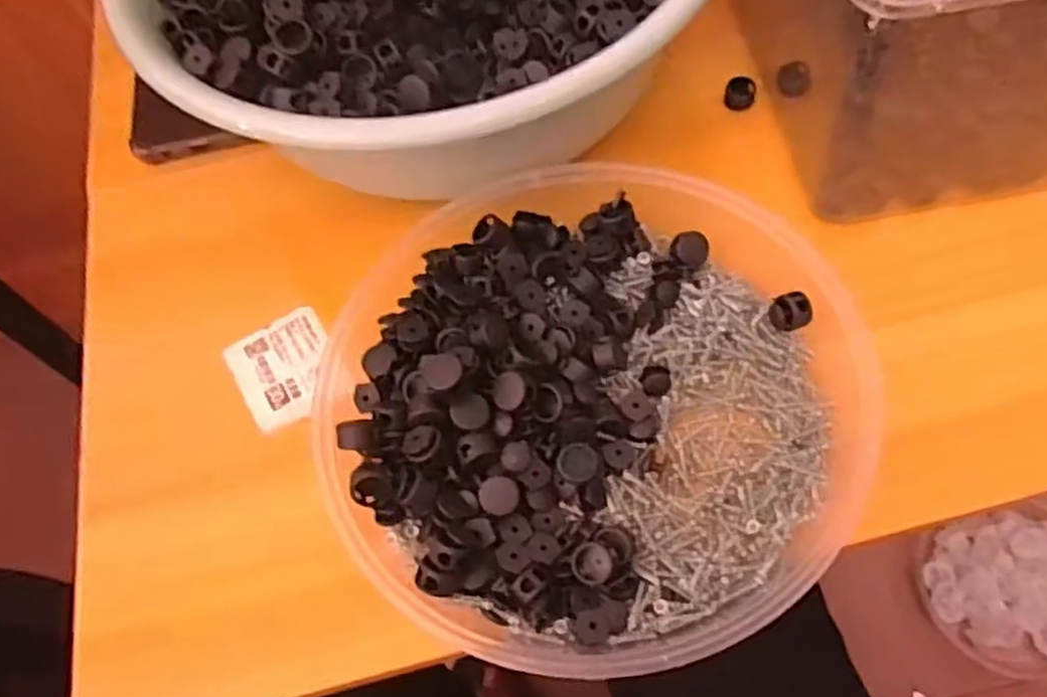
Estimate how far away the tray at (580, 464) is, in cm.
33.4
